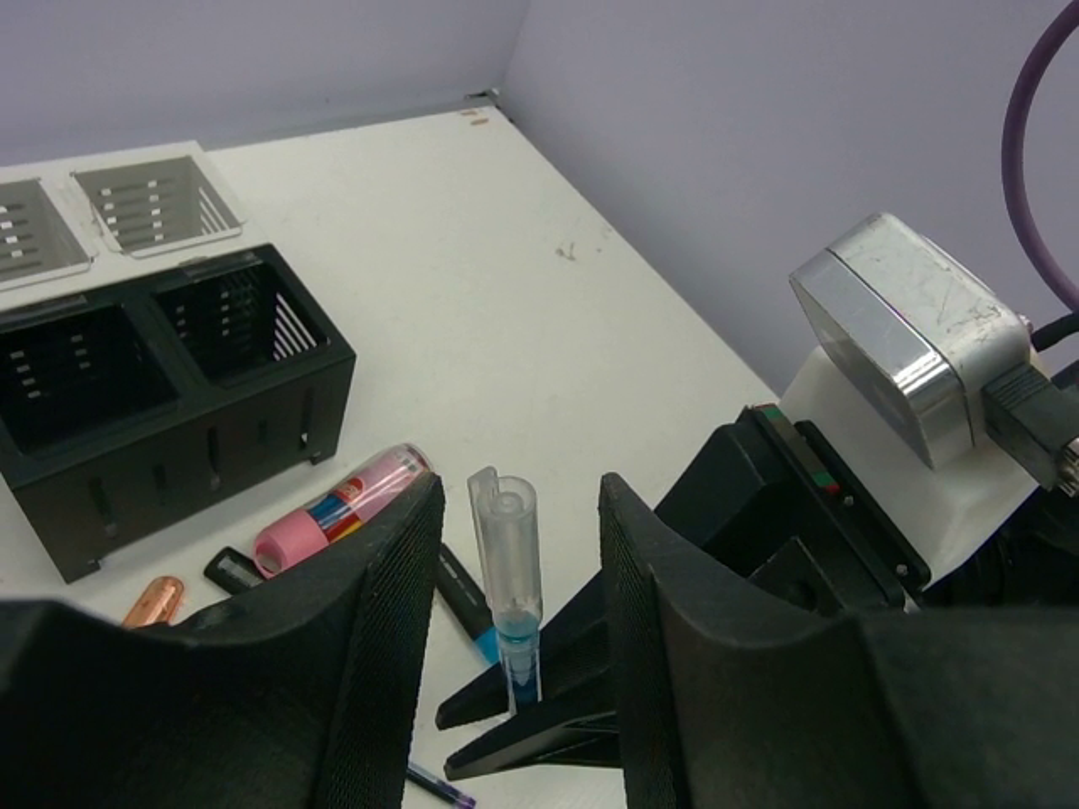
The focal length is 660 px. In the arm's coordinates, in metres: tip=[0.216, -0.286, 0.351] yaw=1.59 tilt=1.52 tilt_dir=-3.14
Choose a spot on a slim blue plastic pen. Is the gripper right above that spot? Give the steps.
Slim blue plastic pen: pixel (506, 557)
Going straight down, the gripper lands at: (342, 779)
Error right in the picture ≈ -0.005 m, after correcting for the viewing angle (in raw pixels, the point is right of the landing spot)
Error up in the picture ≈ -0.016 m, after correcting for the viewing angle (in raw pixels, the point is above the landing spot)
Picture right, in the arm's axes = (cos(yaw), sin(yaw)) = (cos(1.59), sin(1.59)) = (-0.019, 1.000)
Picture up, in the arm's axes = (-sin(yaw), cos(yaw)) = (-1.000, -0.019)
Move = error right × picture right + error up × picture up = -0.005 × (-0.019, 1.000) + (-0.016) × (-1.000, -0.019) = (0.016, -0.005) m
Goal = tip + move = (0.216, -0.286) + (0.016, -0.005) = (0.232, -0.291) m
Length of the move = √(0.016² + (-0.005)²) = 0.017 m
Lined up (within 0.02 m)? 0.017 < 0.02, so yes
